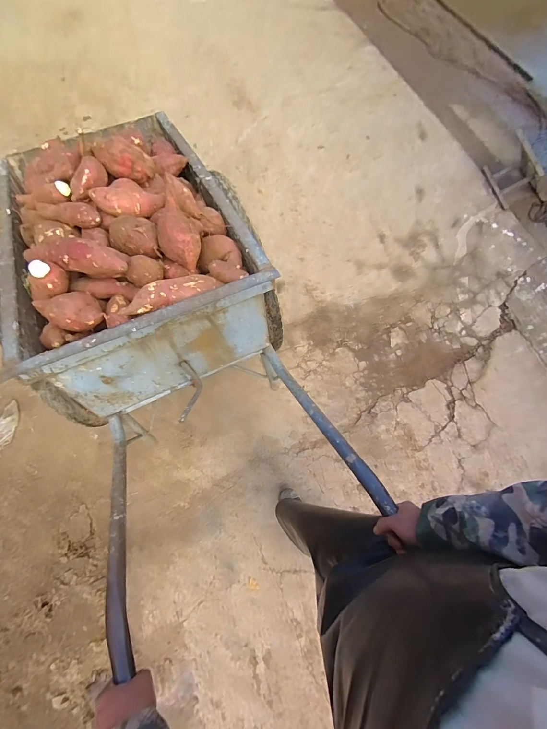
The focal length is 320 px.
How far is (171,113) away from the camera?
6.608 feet

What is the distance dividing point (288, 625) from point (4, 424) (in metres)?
1.428

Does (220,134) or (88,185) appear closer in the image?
(88,185)

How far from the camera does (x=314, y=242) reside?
1.742 meters

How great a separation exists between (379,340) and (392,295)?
293 millimetres

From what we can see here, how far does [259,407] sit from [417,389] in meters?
0.795

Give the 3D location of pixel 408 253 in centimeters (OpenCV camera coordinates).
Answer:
(75.7, -62.5, 179.3)

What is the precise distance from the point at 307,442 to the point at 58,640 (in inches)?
45.66

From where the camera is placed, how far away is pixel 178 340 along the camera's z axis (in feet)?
2.654

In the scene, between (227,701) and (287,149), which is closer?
(227,701)

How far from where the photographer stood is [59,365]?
705 millimetres

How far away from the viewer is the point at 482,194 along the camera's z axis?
2039mm

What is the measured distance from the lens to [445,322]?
1756 mm

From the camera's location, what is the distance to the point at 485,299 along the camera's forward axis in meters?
1.812

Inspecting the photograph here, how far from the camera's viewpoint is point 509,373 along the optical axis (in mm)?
1668

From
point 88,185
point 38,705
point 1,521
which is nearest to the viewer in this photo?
point 88,185

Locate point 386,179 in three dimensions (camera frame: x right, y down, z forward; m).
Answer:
(0.676, -1.109, 1.906)

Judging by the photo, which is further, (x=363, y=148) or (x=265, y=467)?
(x=363, y=148)

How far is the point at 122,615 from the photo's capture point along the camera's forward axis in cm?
53.1

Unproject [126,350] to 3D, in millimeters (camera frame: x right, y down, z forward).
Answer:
(-348, -34, 755)

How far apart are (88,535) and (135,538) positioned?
197 mm

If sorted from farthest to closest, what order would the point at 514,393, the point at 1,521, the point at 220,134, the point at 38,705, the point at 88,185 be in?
the point at 220,134 > the point at 514,393 > the point at 1,521 > the point at 38,705 > the point at 88,185

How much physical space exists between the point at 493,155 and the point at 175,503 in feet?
9.044
